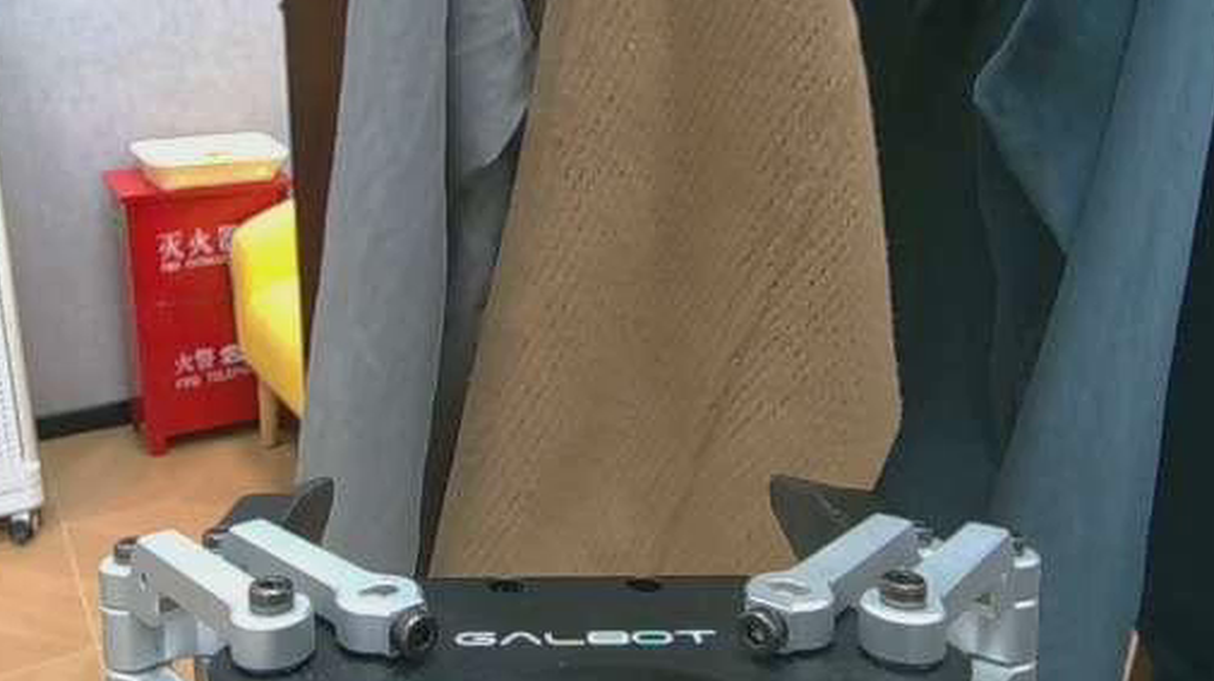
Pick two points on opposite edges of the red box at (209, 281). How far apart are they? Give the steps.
True span ~ 51.3 cm
Edge pixels: (198, 191), (228, 424)
Apparent span = sqrt((228 - 198)**2 + (424 - 191)**2) = 235 px
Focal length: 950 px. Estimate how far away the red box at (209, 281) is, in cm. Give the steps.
Depth = focal length * true span / apparent span = 950 * 51.3 / 235 = 207.4 cm
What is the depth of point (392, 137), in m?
0.29
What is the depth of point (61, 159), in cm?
194.4
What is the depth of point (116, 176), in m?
1.96
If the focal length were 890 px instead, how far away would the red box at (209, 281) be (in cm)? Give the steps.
Depth = focal length * true span / apparent span = 890 * 51.3 / 235 = 194.3 cm
